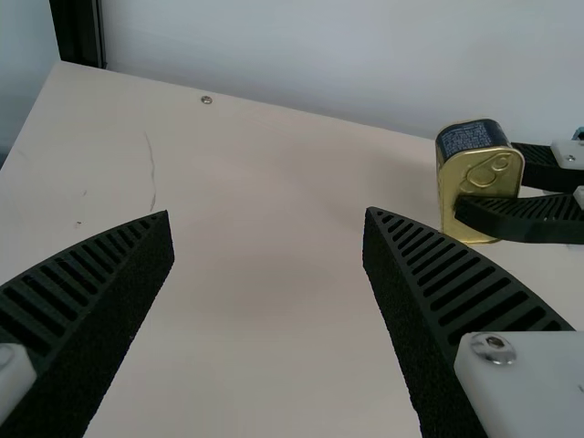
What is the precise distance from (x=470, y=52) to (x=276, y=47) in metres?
0.274

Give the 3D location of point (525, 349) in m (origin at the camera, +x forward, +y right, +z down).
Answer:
(0.067, 0.044, 0.026)

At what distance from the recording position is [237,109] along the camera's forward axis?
0.456 meters

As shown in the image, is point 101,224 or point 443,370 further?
point 101,224

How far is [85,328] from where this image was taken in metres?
0.079

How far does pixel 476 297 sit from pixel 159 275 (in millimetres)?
99

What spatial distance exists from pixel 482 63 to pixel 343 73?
0.206 m

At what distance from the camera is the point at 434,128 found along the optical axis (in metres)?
0.604

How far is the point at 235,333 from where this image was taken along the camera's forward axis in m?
0.290

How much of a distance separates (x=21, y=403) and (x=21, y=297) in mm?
27

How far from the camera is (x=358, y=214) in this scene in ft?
1.364

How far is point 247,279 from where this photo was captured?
321 millimetres

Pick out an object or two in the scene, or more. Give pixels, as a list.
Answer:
- can (479,179)

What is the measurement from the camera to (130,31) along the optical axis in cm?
42.7

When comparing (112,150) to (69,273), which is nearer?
(69,273)

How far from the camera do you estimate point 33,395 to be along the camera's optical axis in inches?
2.48

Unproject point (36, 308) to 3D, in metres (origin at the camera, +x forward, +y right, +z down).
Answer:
(0.079, -0.057, 0.021)

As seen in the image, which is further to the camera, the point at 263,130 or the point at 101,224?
the point at 263,130
